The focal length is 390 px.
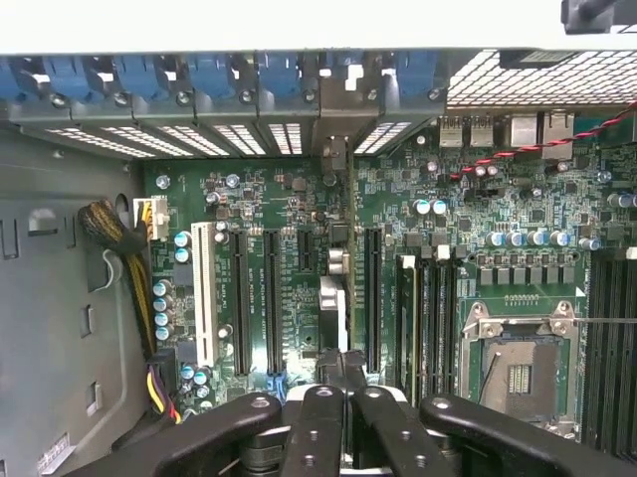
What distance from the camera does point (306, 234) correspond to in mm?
238

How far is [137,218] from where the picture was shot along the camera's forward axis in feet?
0.675

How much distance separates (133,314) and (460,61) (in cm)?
21.4

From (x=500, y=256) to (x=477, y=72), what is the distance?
0.131m

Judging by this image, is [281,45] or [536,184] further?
[536,184]

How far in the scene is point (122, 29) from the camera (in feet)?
0.281

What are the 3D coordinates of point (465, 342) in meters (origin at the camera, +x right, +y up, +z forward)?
(0.094, -0.063, 0.248)

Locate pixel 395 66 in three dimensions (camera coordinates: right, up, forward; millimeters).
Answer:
(24, 54, 119)

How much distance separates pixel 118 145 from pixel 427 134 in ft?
0.546

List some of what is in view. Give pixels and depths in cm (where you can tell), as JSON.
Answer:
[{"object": "green motherboard", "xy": [478, 199], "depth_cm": 24.0}, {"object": "square silver processor socket", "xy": [518, 363], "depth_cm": 24.9}, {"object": "gpu", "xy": [333, 299]}]

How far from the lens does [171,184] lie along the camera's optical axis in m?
0.236

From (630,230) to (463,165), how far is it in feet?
0.377

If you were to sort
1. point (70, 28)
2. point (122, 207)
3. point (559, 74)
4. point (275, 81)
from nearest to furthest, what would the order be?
point (70, 28), point (275, 81), point (559, 74), point (122, 207)

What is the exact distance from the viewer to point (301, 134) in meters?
0.164

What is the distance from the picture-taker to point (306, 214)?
239mm

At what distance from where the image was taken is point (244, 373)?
24.5 cm

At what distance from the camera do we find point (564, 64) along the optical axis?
145 millimetres

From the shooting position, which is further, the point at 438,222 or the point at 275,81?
the point at 438,222
